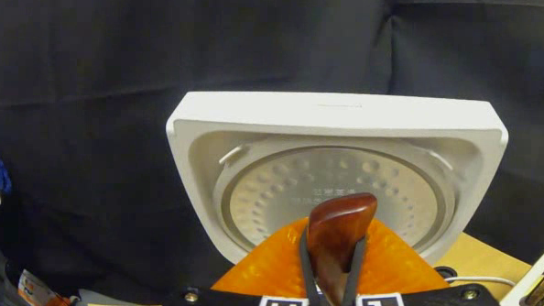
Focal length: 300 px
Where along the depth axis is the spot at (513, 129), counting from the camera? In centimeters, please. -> 41
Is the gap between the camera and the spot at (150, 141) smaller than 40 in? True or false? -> true
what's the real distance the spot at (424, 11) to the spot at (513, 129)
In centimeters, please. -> 33
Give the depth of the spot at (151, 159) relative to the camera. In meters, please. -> 0.60
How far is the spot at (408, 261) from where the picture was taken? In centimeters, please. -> 10
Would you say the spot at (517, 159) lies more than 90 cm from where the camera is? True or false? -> false
